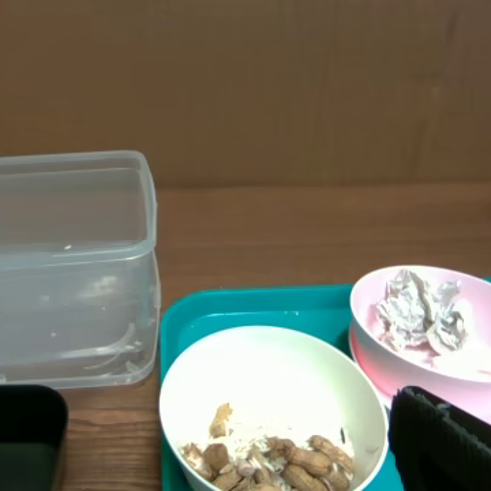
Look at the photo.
Is it a move to the right to line the TCP up with the pink bowl at pixel (446, 340)? Return a boolean.
True
Along the approach vector, what's the offset from the TCP to the pink bowl at pixel (446, 340)? (in m)
Around 0.175 m
